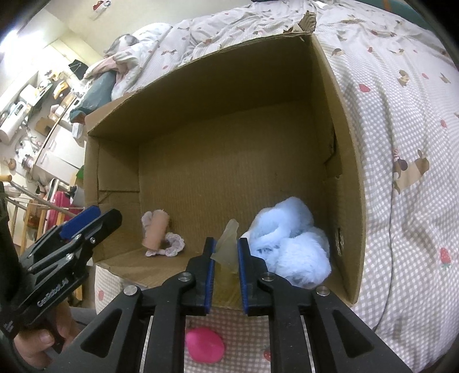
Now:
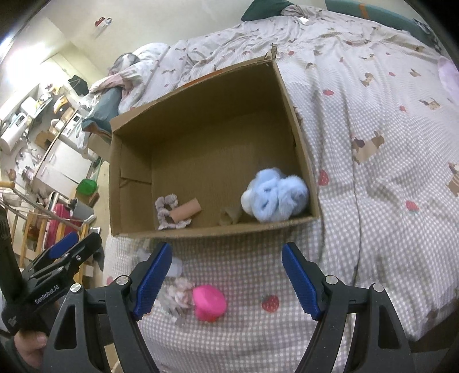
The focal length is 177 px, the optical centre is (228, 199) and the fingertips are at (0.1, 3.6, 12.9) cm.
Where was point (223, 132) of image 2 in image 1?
[230, 129]
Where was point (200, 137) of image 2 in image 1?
[200, 135]
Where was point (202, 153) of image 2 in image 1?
[202, 158]
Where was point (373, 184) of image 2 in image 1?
[411, 221]
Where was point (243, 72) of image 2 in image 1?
[264, 48]
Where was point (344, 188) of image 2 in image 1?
[380, 225]
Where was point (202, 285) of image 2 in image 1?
[196, 327]
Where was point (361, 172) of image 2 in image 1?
[400, 204]
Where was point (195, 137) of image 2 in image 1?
[193, 134]
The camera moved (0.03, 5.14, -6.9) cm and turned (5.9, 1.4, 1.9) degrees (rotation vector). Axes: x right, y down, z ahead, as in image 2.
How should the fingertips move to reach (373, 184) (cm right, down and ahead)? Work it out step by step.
Match in image 1: (411, 221)
Lens distortion: too large to triangulate
Depth by eye ≈ 18.5 cm
Right of the camera ≈ 20.4 cm
Down from the camera ≈ -2.1 cm
Offset = (right, down, depth) - fingertips = (20.4, -2.1, 18.5) - (0.1, 3.6, 12.9) = (20.3, -5.7, 5.6) cm
Would the fingertips close on that exact spot? no
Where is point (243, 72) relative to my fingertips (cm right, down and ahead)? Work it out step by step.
Match in image 1: (264, 48)
Lens distortion: noticeable, but triangulation still works here
With the camera's turn undone = (264, 48) rotated by (-5.9, -1.4, -1.9) degrees = (253, 77)
Disparity in x = 253 - 243 = 10 px
Pixels from centre = 253 - 228 = 25 px
Depth = (focal length × move right - pixels from centre × move ahead) / disparity = (177 × 0.03 - 25 × (-6.9)) / 10 = (5.31 - (-172.5)) / 10 = 177.81 / 10 = 17.8 cm
Right of the camera ≈ 1.9 cm
Down from the camera ≈ -15.8 cm
Offset = (right, down, depth) - fingertips = (1.9, -15.8, 17.8) - (0.1, 3.6, 12.9) = (1.8, -19.4, 4.9) cm
Would the fingertips close on that exact spot? no
